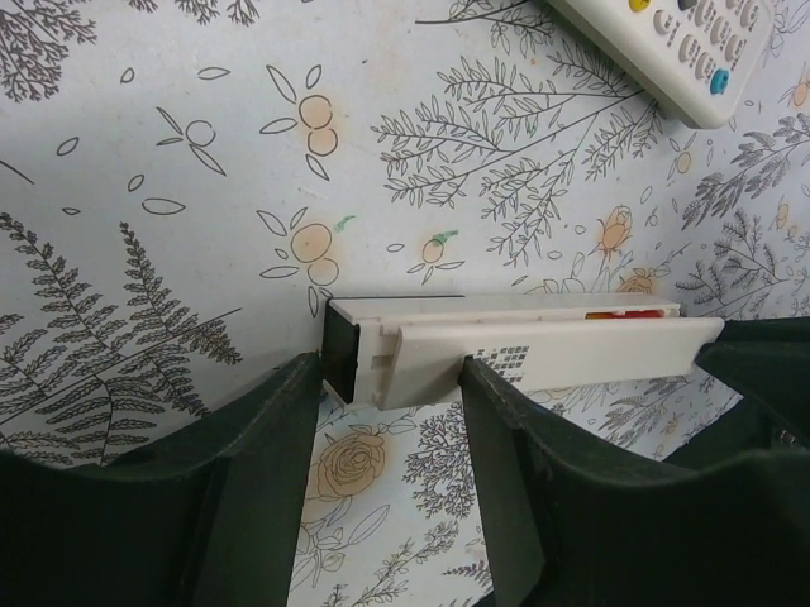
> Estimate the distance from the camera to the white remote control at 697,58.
From the viewpoint of this photo, the white remote control at 697,58 is 17.0 centimeters away.
